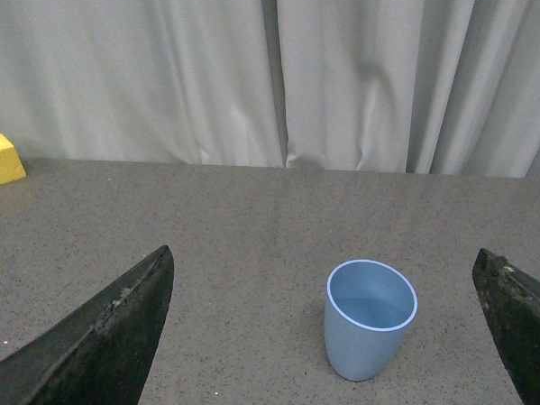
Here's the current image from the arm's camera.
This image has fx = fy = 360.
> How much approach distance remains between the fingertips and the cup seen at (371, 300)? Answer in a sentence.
In the gripper's forward direction, the gap from the tips to the cup seen at (371, 300) measures 182 mm.
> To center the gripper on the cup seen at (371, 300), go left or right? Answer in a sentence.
The lateral correction needed for the cup seen at (371, 300) is to the right.
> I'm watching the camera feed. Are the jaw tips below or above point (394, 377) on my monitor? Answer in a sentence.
In the shot, the jaw tips are above point (394, 377).
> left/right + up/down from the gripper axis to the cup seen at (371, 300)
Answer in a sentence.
The sideways and vertical offset from the gripper's axis to the cup seen at (371, 300) is 75 mm to the right and 209 mm down.
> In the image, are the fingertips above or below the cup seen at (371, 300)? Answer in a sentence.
In the image, the fingertips are above the cup seen at (371, 300).
